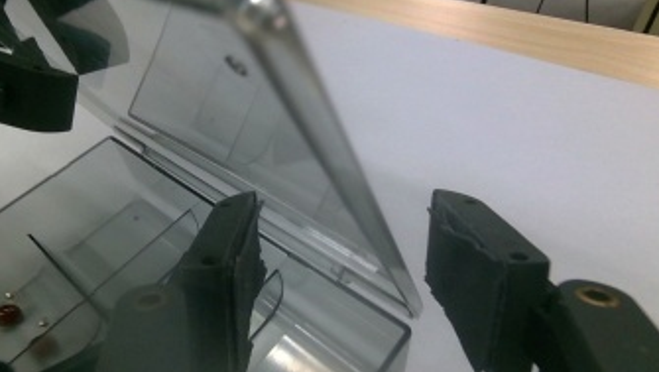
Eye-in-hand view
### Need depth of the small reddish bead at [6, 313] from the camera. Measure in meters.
0.190

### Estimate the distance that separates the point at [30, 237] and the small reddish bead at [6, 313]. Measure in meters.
0.037

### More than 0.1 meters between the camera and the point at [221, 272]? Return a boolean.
false

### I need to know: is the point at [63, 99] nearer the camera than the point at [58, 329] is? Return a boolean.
true

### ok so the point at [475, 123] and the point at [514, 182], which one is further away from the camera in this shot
point at [475, 123]

